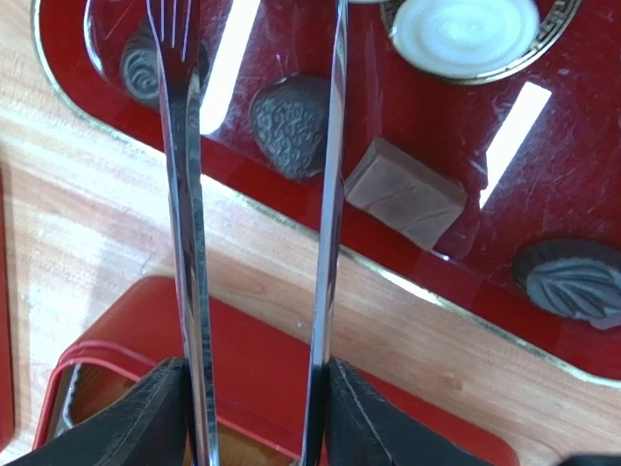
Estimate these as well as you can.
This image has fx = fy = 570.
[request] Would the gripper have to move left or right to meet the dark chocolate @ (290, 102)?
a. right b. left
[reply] a
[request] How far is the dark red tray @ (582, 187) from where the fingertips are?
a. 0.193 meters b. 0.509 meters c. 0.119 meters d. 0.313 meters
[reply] c
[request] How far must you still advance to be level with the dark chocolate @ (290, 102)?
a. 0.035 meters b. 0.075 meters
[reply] b
